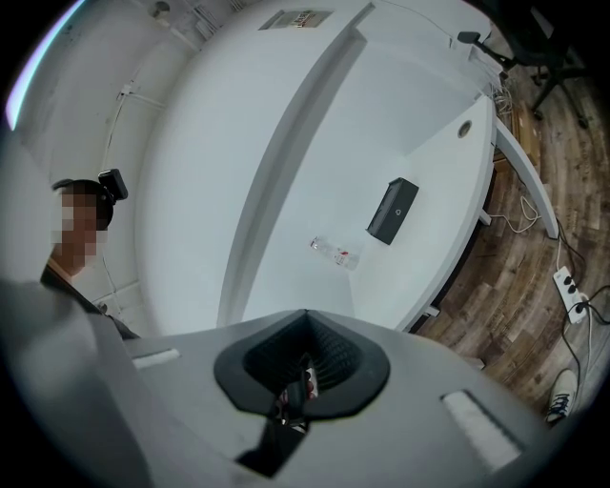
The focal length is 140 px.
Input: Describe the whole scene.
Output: A wide fisheye view, tilted to one side, shows a white desk with a dark box and a clear plastic bottle lying on it. A person with a blurred face is at the left, and a wood-look floor with a power strip, cables and a shoe is at the right. Part of the gripper fills the bottom of the picture.
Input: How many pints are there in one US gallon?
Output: Eight pints
Input: How far does the point at (371, 216) lie from the point of view of this shot?
Output: 76.7 cm
Input: Quick one: depth of the box located at (394, 212)?
Output: 45.8 cm
Input: So how far away from us is the point at (228, 118) in this picture?
Output: 67.1 cm
Input: Could you estimate how far the point at (333, 188) is from the camera?
Output: 78.1 cm
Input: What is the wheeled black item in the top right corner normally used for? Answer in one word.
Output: Sitting
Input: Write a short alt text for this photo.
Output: Fisheye view from a gripper of a white desk holding a black box and a clear bottle.
